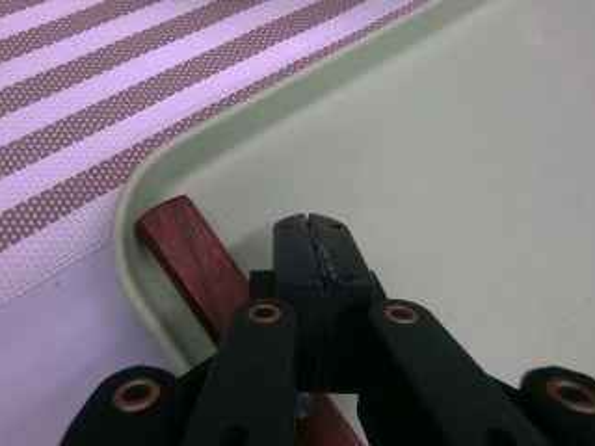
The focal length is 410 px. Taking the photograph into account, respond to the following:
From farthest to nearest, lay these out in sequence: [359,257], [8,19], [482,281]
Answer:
[8,19] → [482,281] → [359,257]

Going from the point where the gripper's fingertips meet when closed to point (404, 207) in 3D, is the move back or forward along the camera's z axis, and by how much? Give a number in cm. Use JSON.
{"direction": "forward", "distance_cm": 1.8}

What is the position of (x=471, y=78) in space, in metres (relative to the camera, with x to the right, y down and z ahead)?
(0.068, -0.056, 0.162)

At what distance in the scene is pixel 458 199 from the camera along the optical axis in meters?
0.136

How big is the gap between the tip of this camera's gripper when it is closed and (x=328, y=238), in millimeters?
24

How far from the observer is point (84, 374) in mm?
100

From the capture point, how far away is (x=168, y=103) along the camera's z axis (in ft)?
0.459

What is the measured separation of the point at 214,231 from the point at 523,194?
0.342ft

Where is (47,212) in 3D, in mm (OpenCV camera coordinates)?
(-75, -3, 116)

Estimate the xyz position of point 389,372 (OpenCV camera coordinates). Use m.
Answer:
(0.014, 0.023, 0.063)

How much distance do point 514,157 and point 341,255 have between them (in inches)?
3.84

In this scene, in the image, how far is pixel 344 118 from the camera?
0.145 meters

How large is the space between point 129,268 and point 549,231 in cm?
13.0

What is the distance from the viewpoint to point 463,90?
15.9 centimetres

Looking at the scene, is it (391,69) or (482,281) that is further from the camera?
(391,69)

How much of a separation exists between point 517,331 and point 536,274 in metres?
0.021

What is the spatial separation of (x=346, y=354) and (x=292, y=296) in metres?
0.016

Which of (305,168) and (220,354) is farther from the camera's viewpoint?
(305,168)

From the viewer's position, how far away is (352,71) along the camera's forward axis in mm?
151

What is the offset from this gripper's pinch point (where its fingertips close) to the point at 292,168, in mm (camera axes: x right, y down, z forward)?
(-4, -25, 19)

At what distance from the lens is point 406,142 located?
144 mm

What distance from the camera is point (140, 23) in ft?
0.506

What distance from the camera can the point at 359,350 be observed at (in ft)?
0.251

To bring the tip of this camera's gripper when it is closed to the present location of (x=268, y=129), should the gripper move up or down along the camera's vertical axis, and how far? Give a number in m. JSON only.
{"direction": "up", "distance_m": 0.039}

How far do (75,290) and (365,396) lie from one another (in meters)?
0.082

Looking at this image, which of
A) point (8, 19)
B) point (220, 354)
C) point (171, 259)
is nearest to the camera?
point (220, 354)
